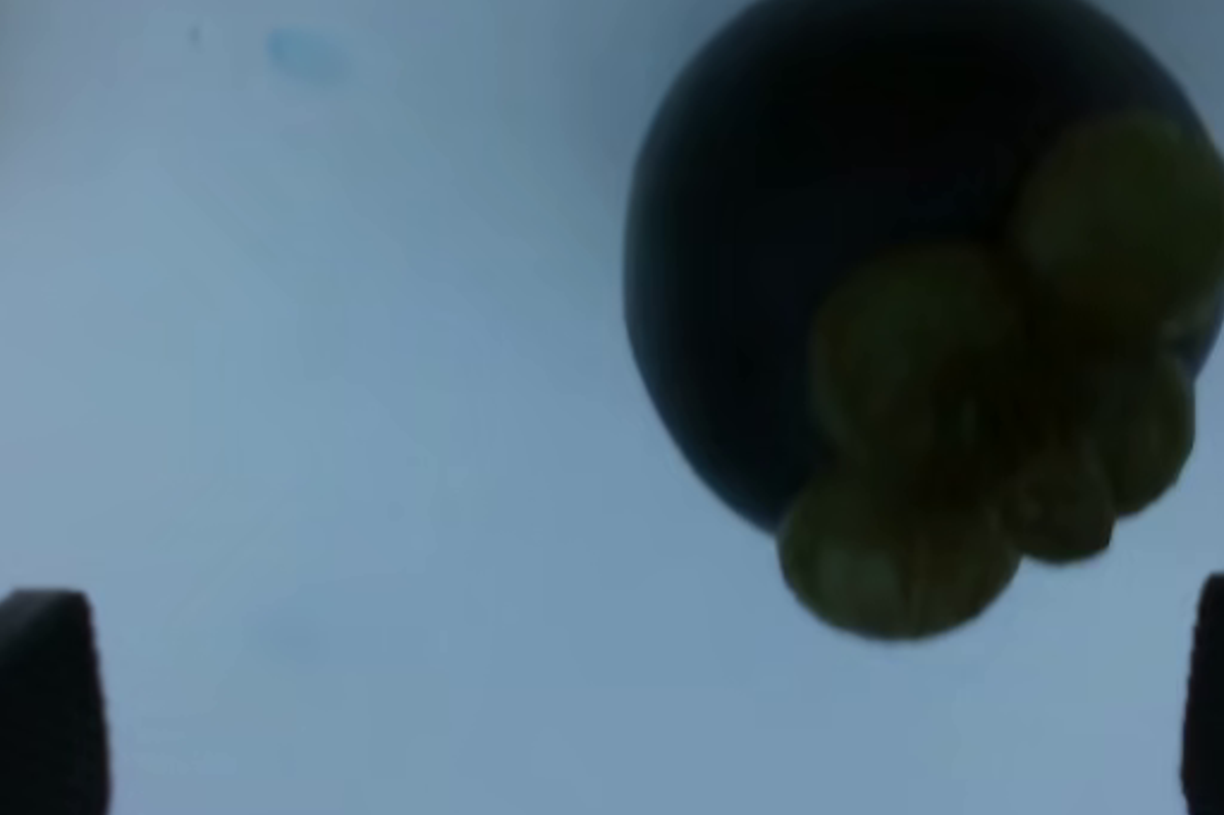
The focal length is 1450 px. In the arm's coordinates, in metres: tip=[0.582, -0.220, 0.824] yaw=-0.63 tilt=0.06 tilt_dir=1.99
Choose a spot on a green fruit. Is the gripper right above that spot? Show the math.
Green fruit: pixel (1131, 211)
Going straight down, the gripper lands at: (641, 260)
Error right in the image ≈ 0.047 m
Error up in the image ≈ 0.027 m
Image right, in the arm's axes = (cos(yaw), sin(yaw)) = (cos(-0.63), sin(-0.63)) = (0.808, -0.589)
Image up, in the arm's axes = (-sin(yaw), cos(yaw)) = (0.589, 0.808)
Move = error right × image right + error up × image up = 0.047 × (0.808, -0.589) + 0.027 × (0.589, 0.808) = (0.054, -0.006) m
New position = tip + move = (0.582, -0.220) + (0.054, -0.006) = (0.636, -0.226) m
Length of the move = √(0.054² + (-0.006)²) = 0.054 m
Lined up (within 0.02 m)? 0.054 ≥ 0.02, so no
